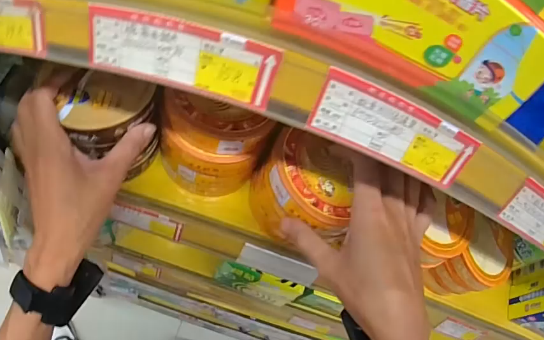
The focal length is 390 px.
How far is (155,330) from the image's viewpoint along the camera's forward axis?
1.173 m

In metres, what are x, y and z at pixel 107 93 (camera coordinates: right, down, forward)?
(-0.137, -0.069, 0.312)

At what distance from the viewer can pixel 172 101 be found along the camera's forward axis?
0.334m

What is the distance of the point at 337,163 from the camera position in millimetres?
353

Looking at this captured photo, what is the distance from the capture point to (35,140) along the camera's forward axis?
0.274 metres

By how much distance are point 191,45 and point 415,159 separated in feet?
0.434

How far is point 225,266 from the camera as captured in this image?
23.79 inches

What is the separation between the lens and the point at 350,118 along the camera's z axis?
201mm

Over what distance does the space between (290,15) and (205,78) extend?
55 millimetres

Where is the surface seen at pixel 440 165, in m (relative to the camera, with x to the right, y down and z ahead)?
(0.099, -0.006, 0.211)

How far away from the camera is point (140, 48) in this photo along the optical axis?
18.3cm

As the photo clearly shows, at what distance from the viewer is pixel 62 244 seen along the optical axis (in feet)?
0.881

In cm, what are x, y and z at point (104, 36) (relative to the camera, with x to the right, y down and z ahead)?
(-7.9, -7.0, 17.9)

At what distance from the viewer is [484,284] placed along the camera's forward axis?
383 millimetres
